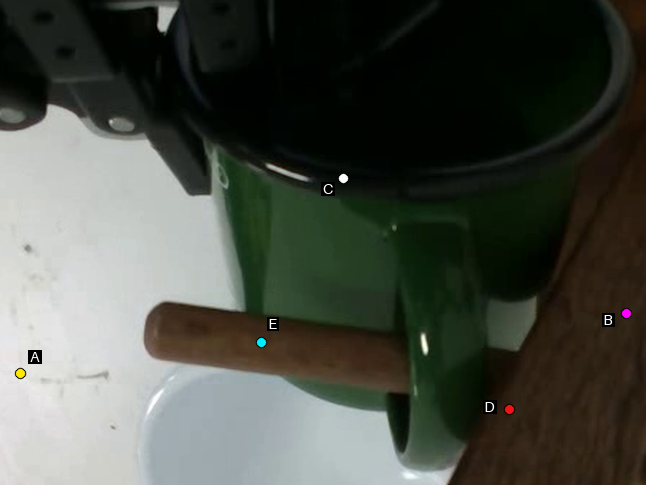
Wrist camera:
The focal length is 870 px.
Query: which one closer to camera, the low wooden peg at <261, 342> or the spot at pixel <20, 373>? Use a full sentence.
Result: Weighing the low wooden peg at <261, 342> against the spot at pixel <20, 373> for camera distance, the nearer is the low wooden peg at <261, 342>.
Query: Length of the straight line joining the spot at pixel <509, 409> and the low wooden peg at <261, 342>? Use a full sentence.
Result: The low wooden peg at <261, 342> lies at a distance from the spot at pixel <509, 409> of about 4.5 cm.
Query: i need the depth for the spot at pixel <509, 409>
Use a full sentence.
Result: The spot at pixel <509, 409> is at a depth of 14.6 cm.
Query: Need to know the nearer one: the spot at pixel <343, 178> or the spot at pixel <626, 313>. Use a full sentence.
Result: Comparing the spot at pixel <343, 178> and the spot at pixel <626, 313>, the smaller distance from the camera belongs to the spot at pixel <343, 178>.
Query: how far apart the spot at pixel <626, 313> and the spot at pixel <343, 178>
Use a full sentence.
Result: The real-world distance between the spot at pixel <626, 313> and the spot at pixel <343, 178> is approximately 7.0 cm.
